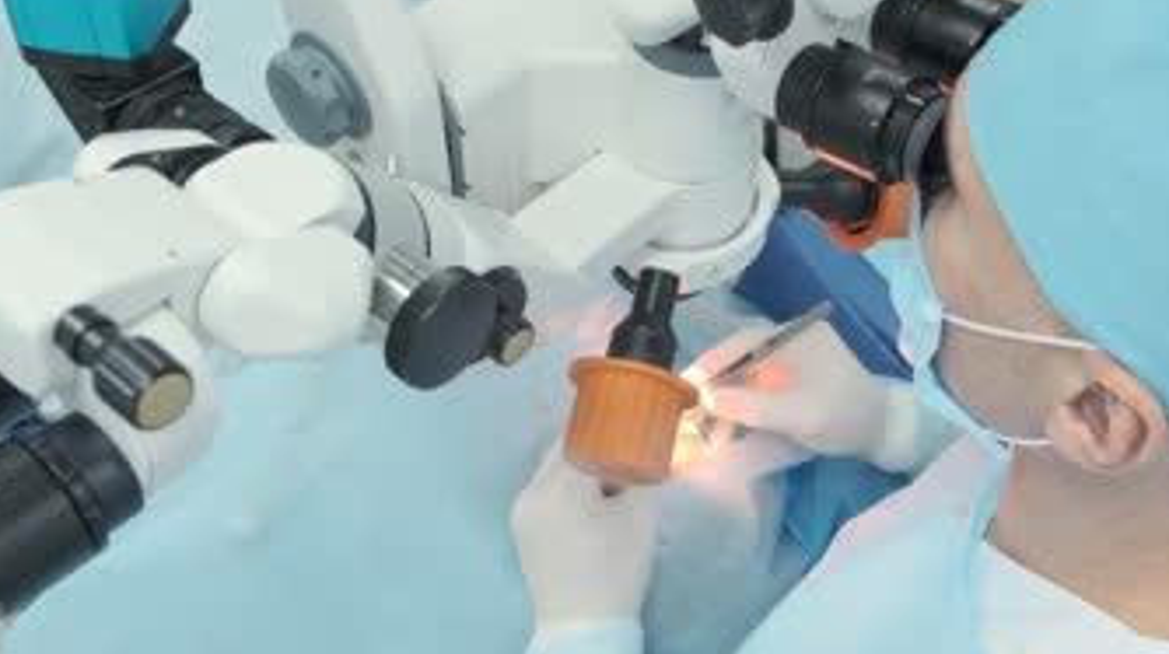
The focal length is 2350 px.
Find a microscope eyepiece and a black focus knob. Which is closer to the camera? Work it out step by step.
Microscope eyepiece: at (936, 26), depth ≈ 106.6 cm
Black focus knob: at (127, 368), depth ≈ 84.8 cm
Depths: 84.8 < 106.6
Closer to the camera: black focus knob
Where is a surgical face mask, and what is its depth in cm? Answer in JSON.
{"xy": [936, 327], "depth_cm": 108.1}
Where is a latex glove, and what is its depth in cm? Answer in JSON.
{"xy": [824, 400], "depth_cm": 131.3}
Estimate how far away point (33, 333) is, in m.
0.862
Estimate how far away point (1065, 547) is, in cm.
110.2
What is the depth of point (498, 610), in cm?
130.9
